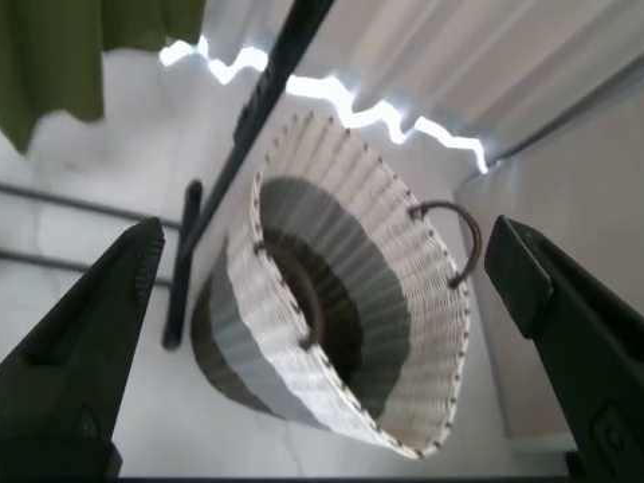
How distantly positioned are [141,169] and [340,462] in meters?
0.804

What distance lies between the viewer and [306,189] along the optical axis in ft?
2.834

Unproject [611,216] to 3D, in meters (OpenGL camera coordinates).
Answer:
(0.730, 0.063, -1.142)

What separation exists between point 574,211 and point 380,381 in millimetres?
792

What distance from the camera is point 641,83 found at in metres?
1.164

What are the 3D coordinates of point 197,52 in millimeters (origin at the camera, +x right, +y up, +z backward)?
(-355, 538, -1210)

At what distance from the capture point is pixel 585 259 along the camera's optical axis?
3.817ft

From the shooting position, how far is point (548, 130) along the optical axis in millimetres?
1498

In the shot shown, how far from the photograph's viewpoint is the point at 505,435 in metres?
1.196

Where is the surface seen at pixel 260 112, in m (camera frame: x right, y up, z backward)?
(-0.081, 0.170, -0.565)

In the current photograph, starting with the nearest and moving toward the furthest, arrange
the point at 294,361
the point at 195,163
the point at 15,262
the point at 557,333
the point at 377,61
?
the point at 557,333, the point at 294,361, the point at 15,262, the point at 195,163, the point at 377,61

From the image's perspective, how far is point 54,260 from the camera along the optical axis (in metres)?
0.832

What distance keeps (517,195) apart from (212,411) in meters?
1.082

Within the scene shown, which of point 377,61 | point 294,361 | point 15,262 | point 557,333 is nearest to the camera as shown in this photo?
point 557,333

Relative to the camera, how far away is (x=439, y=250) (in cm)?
73.8

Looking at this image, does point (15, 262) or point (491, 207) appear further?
point (491, 207)

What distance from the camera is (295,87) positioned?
1.344 meters

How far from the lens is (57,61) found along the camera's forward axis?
46.2 cm

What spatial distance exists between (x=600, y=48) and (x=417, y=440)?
4.157 ft

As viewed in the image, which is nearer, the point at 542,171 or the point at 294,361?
the point at 294,361

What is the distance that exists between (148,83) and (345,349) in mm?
833

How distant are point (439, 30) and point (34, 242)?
114.5cm

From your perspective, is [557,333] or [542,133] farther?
[542,133]
